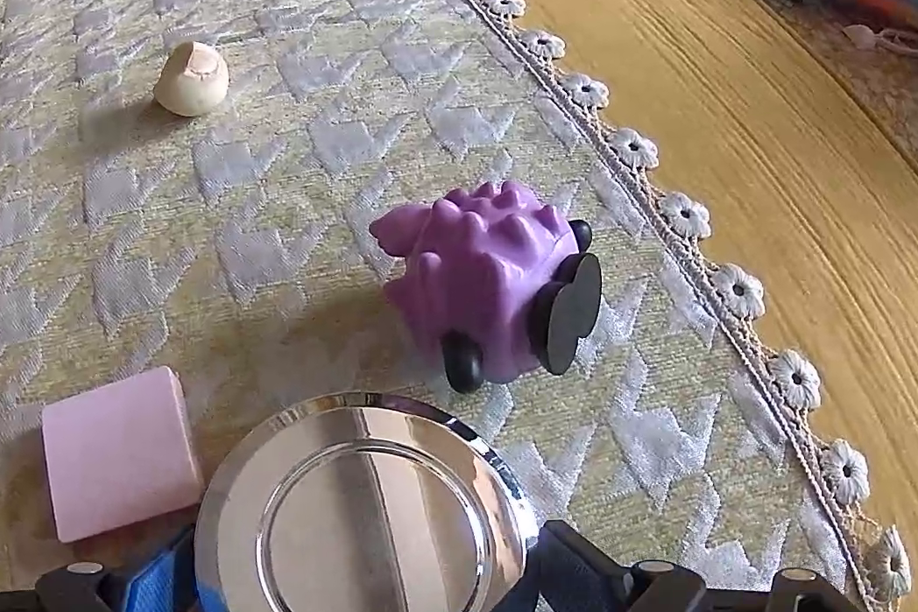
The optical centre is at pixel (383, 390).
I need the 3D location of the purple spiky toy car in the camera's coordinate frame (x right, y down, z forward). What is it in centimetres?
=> (2.8, -1.9, 15.0)
